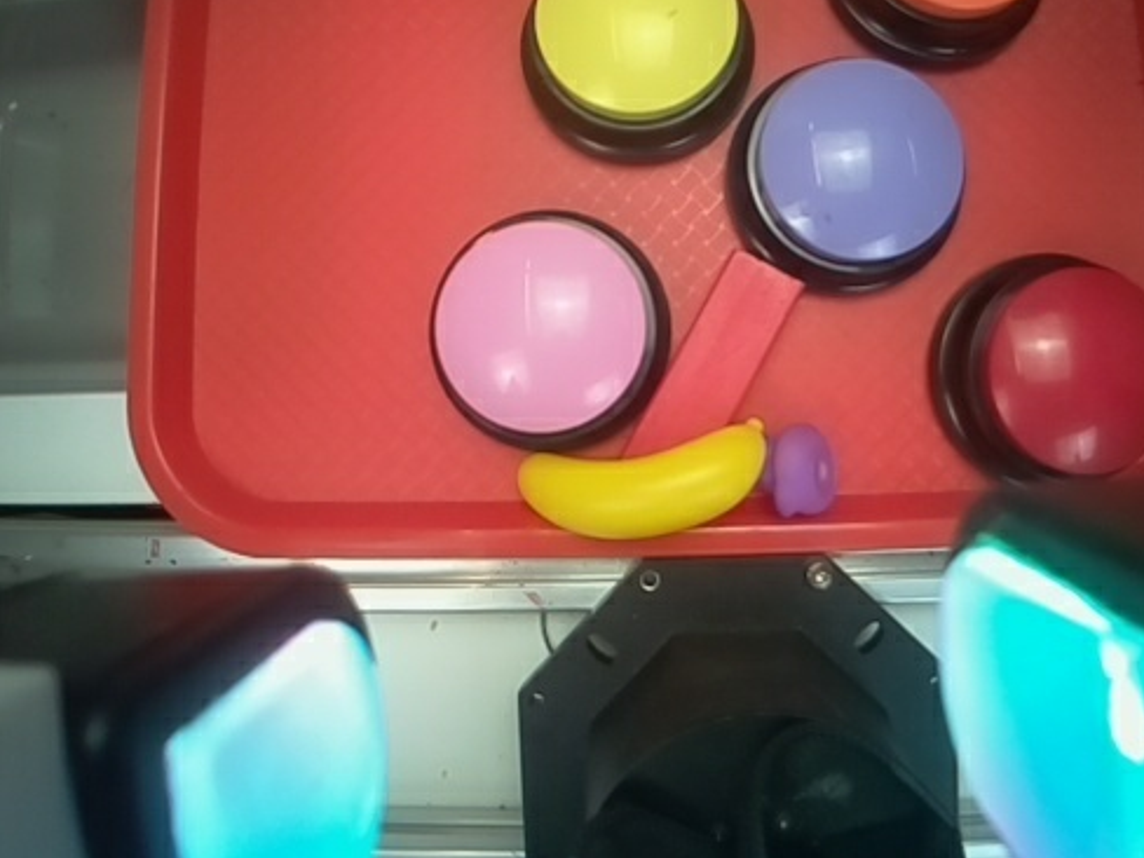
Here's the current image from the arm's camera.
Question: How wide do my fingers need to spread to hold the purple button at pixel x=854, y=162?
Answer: 7.6 cm

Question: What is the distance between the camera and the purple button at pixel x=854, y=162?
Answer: 26.2 cm

